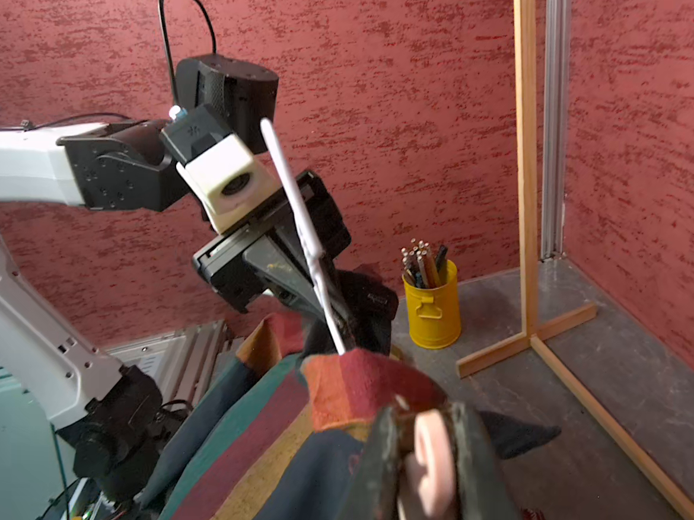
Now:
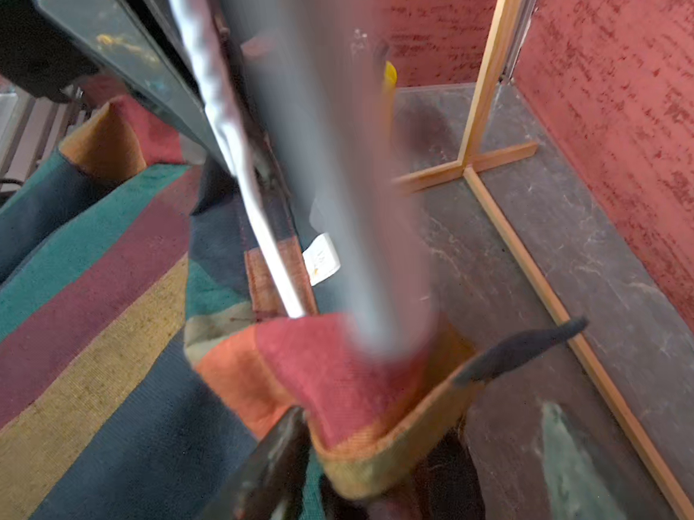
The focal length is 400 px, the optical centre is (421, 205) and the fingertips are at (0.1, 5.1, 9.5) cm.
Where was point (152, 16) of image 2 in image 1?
[290, 251]
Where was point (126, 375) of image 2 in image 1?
[265, 489]
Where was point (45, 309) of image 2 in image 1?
[223, 455]
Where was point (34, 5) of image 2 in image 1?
[243, 259]
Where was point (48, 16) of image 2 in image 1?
[248, 262]
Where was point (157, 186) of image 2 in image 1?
[288, 368]
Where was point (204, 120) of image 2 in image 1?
[315, 293]
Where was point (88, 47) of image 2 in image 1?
[263, 272]
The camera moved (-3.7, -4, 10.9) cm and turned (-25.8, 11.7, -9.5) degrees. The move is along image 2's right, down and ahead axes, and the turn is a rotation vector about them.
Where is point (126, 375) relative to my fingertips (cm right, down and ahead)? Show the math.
Same point in image 1: (265, 489)
Lens distortion: small, but non-square pixels can throw off triangulation
Depth by eye ≈ 15.9 cm
Right of the camera ≈ -11.8 cm
Down from the camera ≈ 6.3 cm
From the fingertips = (right, down, depth) - fingertips = (-11.8, 6.3, 15.9) - (0.1, 5.1, 9.5) = (-11.9, 1.2, 6.4) cm
If I closed now, would that point be between the fingertips? no
